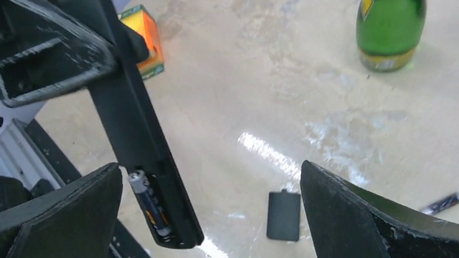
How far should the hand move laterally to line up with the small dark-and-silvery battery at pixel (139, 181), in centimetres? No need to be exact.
left by 4

